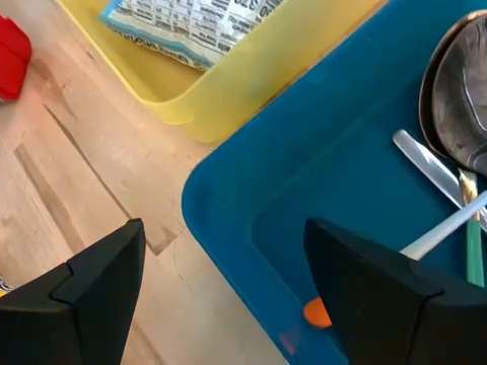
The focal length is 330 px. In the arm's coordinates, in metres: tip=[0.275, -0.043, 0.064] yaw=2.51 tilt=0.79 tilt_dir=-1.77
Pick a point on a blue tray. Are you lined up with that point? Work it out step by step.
Blue tray: pixel (311, 162)
Spot straight below the gripper: (274, 258)
Offset right in the image: about 0.024 m
Offset up in the image: about 0.050 m
Image right, in the arm's axes = (cos(yaw), sin(yaw)) = (cos(2.51), sin(2.51)) = (-0.807, 0.590)
Image up, in the arm's axes = (-sin(yaw), cos(yaw)) = (-0.590, -0.807)
Move = offset right * image right + offset up * image up = 0.024 * (-0.807, 0.590) + 0.050 * (-0.590, -0.807) = (-0.049, -0.026) m
Target = tip + move = (0.275, -0.043) + (-0.049, -0.026) = (0.226, -0.069) m
Length of the move = sqrt((-0.049)^2 + (-0.026)^2) = 0.055 m
Lined up (within 0.02 m)? 0.055 >= 0.02, so no
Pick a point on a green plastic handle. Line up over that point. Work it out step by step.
Green plastic handle: pixel (474, 246)
Spot straight below the gripper: (274, 258)
Offset right in the image: about 0.086 m
Offset up in the image: about 0.001 m
Image right, in the arm's axes = (cos(yaw), sin(yaw)) = (cos(2.51), sin(2.51)) = (-0.807, 0.590)
Image up, in the arm's axes = (-sin(yaw), cos(yaw)) = (-0.590, -0.807)
Move = offset right * image right + offset up * image up = 0.086 * (-0.807, 0.590) + 0.001 * (-0.590, -0.807) = (-0.070, 0.050) m
Target = tip + move = (0.275, -0.043) + (-0.070, 0.050) = (0.205, 0.007) m
Length of the move = sqrt((-0.070)^2 + 0.050^2) = 0.086 m
Lined up already (within 0.02 m)? 0.086 >= 0.02, so no
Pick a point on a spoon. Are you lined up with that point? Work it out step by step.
Spoon: pixel (481, 77)
Spot straight below the gripper: (274, 258)
Offset right in the image: about 0.097 m
Offset up in the image: about 0.069 m
Image right, in the arm's axes = (cos(yaw), sin(yaw)) = (cos(2.51), sin(2.51)) = (-0.807, 0.590)
Image up, in the arm's axes = (-sin(yaw), cos(yaw)) = (-0.590, -0.807)
Move = offset right * image right + offset up * image up = 0.097 * (-0.807, 0.590) + 0.069 * (-0.590, -0.807) = (-0.119, 0.002) m
Target = tip + move = (0.275, -0.043) + (-0.119, 0.002) = (0.156, -0.041) m
Length of the move = sqrt((-0.119)^2 + 0.002^2) = 0.119 m
Lined up (within 0.02 m)? 0.119 >= 0.02, so no
